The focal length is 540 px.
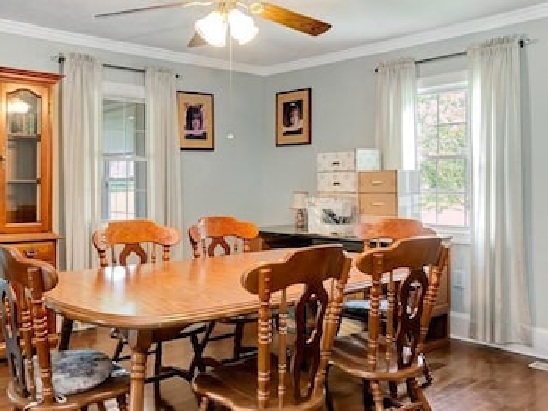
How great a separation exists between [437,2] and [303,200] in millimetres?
2057

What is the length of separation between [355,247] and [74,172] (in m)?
2.28

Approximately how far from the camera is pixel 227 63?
5.30 metres

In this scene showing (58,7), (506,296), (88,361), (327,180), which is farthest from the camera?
(327,180)

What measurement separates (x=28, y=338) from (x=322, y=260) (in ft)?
3.36

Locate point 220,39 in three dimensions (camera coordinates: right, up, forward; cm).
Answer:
(-27, 83, 266)

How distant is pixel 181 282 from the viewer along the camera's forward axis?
2326 mm

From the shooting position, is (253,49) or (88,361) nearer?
(88,361)

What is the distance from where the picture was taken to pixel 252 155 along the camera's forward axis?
5693 mm

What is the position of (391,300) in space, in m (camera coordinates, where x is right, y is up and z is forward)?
(0.46, -0.38, 2.26)

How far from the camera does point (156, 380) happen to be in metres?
2.81

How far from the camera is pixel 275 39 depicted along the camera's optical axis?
460 cm

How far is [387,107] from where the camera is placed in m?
4.67

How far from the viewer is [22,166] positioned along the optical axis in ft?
11.7

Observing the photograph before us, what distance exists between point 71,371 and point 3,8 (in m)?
2.73

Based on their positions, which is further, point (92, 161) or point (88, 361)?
point (92, 161)

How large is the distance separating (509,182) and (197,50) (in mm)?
2817

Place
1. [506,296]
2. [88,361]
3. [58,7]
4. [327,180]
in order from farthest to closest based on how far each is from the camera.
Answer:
1. [327,180]
2. [506,296]
3. [58,7]
4. [88,361]

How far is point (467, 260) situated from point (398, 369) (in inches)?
91.9

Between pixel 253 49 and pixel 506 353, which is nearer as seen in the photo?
pixel 506 353

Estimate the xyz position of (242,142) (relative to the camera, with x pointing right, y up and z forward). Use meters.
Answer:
(-0.34, 0.65, 5.60)

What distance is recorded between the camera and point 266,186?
577cm

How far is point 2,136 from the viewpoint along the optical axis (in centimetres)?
342
